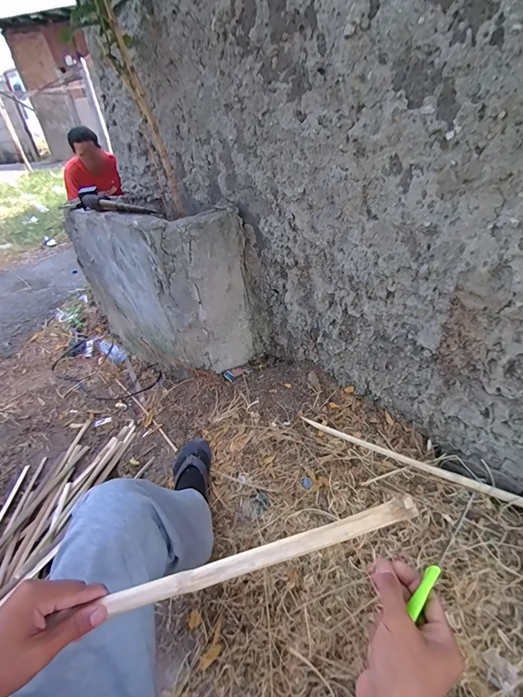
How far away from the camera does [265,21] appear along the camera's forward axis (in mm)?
725

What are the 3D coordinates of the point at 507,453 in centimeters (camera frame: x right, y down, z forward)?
(62.5, 26.8, 85.2)

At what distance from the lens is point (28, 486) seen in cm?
101.3

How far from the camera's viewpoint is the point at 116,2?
89.7cm

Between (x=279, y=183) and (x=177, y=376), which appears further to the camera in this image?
(x=177, y=376)

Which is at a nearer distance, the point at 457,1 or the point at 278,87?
the point at 457,1

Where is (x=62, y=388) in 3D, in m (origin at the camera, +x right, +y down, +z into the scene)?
(-0.799, 0.159, 1.348)

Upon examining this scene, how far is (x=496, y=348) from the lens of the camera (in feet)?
2.410

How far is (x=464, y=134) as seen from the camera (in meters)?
0.598

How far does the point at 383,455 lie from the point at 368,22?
3.140ft

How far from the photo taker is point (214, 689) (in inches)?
25.24

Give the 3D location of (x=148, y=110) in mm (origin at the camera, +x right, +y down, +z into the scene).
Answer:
(-319, -670, 943)

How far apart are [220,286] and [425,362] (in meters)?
0.630

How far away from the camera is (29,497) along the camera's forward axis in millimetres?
975

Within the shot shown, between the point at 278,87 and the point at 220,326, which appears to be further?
the point at 220,326

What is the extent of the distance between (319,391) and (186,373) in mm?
487

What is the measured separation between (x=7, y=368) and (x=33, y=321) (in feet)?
1.001

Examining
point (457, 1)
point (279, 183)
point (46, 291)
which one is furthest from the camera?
point (46, 291)

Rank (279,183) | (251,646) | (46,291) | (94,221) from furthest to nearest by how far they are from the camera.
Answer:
(46,291) → (94,221) → (279,183) → (251,646)

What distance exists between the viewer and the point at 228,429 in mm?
1042

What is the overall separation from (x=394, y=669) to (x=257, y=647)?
533mm

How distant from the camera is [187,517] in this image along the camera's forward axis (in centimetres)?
66.1

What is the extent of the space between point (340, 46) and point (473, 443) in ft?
3.190
